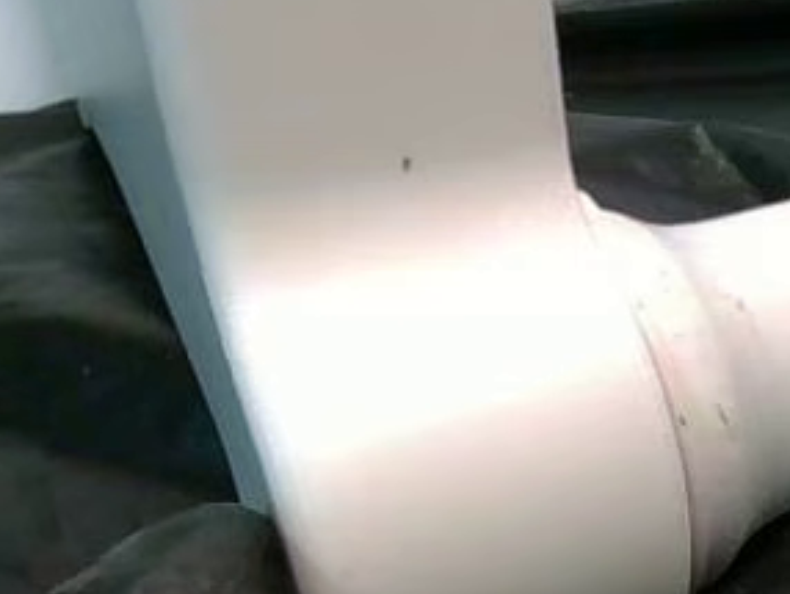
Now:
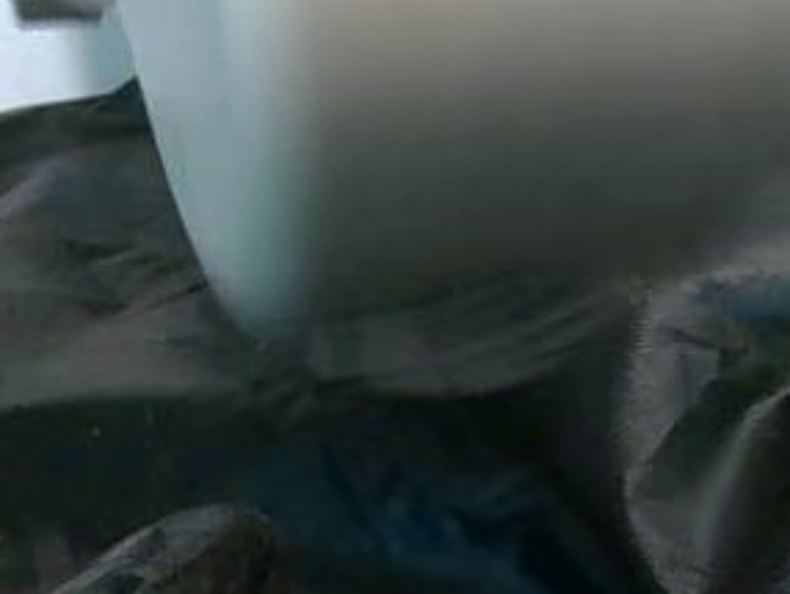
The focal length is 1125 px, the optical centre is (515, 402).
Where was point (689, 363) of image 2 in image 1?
hidden
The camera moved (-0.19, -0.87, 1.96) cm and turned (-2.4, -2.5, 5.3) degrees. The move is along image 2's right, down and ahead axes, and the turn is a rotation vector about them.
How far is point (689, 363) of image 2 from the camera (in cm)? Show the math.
Same point in image 1: hidden, so can't triangulate
Depth ≈ 13.3 cm
